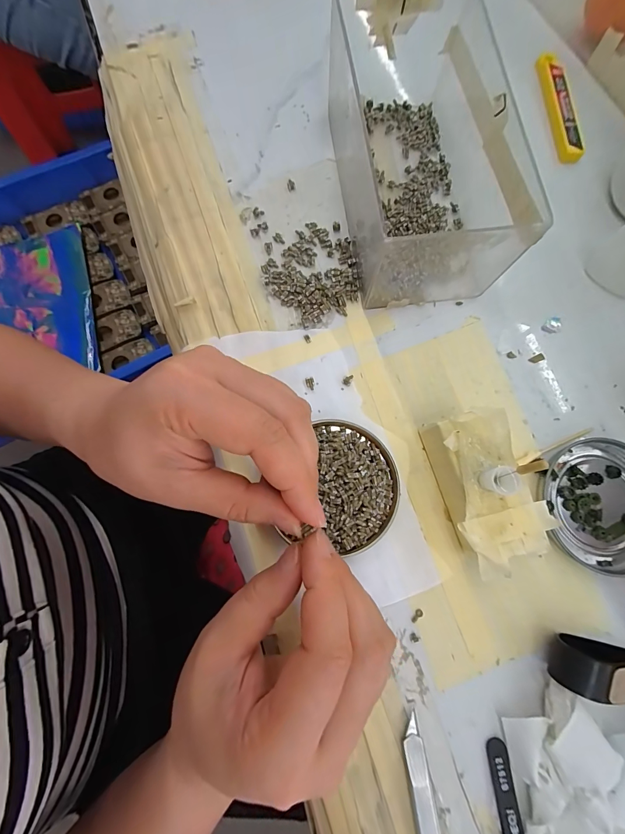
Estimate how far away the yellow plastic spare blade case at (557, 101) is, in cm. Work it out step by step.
Edge pixels: (546, 52), (573, 163)
Real span ≈ 9.1 cm
Apparent span = sqrt((573 - 546)^2 + (163 - 52)^2) = 114 px
Focal length ≈ 350 px
Depth = focal length * real span / apparent span = 350 * 9.1 / 114 = 27.9 cm
